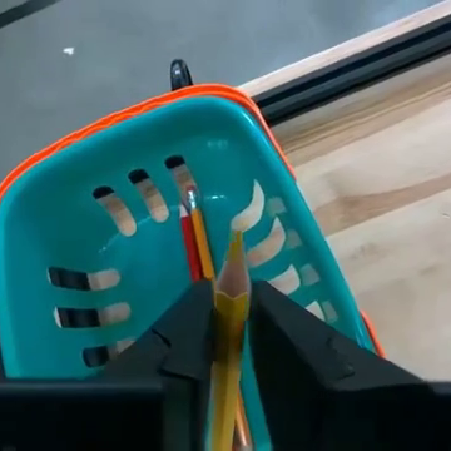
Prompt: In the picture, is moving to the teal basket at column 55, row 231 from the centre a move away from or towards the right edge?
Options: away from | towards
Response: away from

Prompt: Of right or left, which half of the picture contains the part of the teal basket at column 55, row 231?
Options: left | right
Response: left

